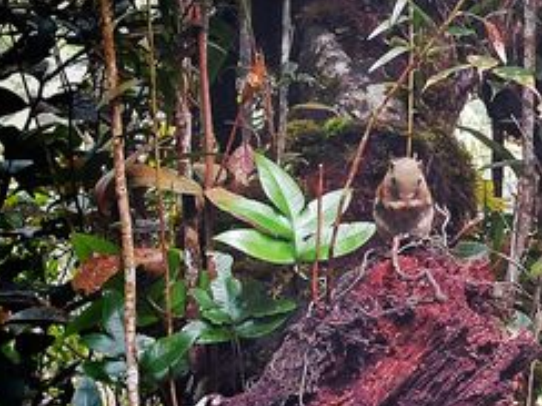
Input: Give me the depth of the leafy plant at pixel (x=289, y=220). Tell me briefly.
Output: Its depth is about 149 centimetres.
Input: Could you estimate how far the sunlit leaf at pixel (x=252, y=211) is from the camera? Tell me briefly.
Output: The depth is 148 centimetres.
Input: I want to know how far the point at (x=229, y=165) is from the camera. Tell me briefly.
Output: The depth is 160 centimetres.
Input: Compute the norm of the vector from the sunlit leaf at pixel (x=252, y=211) to the leafy plant at pixel (x=289, y=220). Tell me briefly.
Output: They're about 4 centimetres apart.
Input: Q: distance between the small brown animal at pixel (x=403, y=200) and the point at (x=309, y=56)? Tell me briefly.
Output: 41 centimetres
Input: Depth-wise, how much farther is the point at (x=14, y=158) than the point at (x=387, y=402)? Tell me briefly.
Output: 24 centimetres, approximately.
Input: Is the point at (x=309, y=56) more remote from the camera than the small brown animal?
Output: Yes
